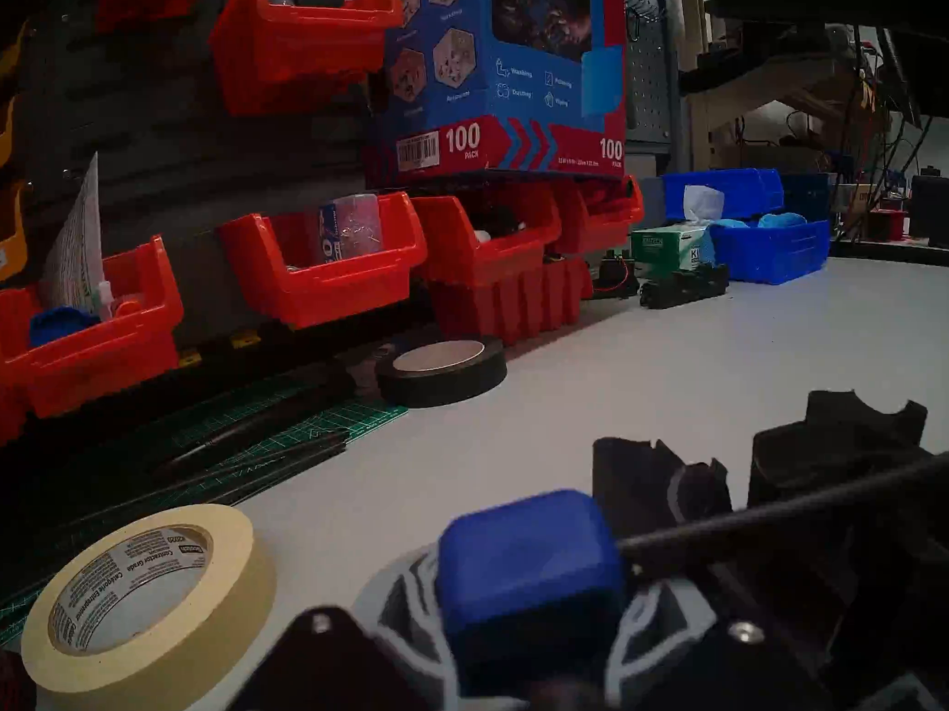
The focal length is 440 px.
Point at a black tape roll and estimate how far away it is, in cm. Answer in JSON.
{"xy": [463, 368], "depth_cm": 33.7}
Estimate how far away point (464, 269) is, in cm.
35.2
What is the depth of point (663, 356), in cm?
37.9
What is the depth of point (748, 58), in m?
0.68
